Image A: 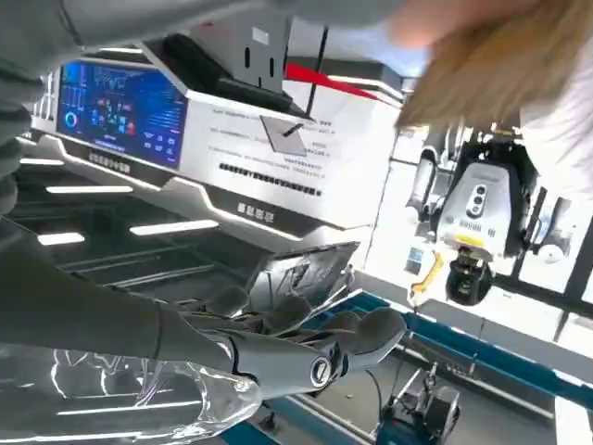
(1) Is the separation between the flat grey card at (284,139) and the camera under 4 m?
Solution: yes
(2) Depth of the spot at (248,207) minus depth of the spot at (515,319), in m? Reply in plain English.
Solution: Behind the spot at (515,319), at a greater camera distance, sits the spot at (248,207), by 0.94 m.
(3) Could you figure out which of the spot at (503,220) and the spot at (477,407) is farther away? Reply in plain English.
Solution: Seen from the camera, of the spot at (503,220) and the spot at (477,407) the further one is the spot at (477,407).
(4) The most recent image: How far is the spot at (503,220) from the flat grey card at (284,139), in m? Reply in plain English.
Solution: The actual distance between the spot at (503,220) and the flat grey card at (284,139) is close to 1.11 m.
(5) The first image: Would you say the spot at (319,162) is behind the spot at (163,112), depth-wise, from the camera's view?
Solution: no
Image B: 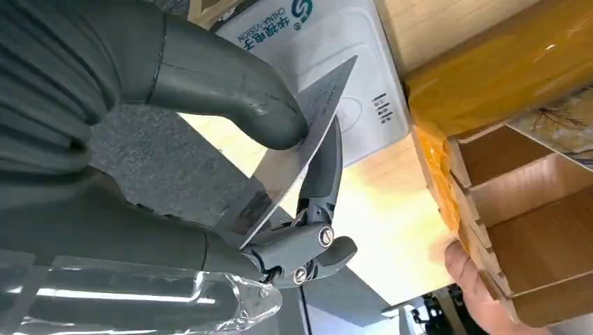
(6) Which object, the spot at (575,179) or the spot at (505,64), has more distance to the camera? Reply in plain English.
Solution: Checking the spot at (575,179) against the spot at (505,64), the farther from the camera turns out to be the spot at (575,179).
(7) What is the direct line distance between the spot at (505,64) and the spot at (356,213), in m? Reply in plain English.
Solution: The direct distance between the spot at (505,64) and the spot at (356,213) works out to 0.20 m.
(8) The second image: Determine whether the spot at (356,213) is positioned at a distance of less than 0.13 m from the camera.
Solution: no
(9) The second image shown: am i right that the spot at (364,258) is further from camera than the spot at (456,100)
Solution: yes
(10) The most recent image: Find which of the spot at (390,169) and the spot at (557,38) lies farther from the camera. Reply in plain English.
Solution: Comparing the spot at (390,169) with the spot at (557,38), the object at greater depth is the spot at (390,169).
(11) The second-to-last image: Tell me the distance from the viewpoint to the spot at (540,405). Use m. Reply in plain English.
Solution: From where the picture was taken, the spot at (540,405) is about 3.48 m away.
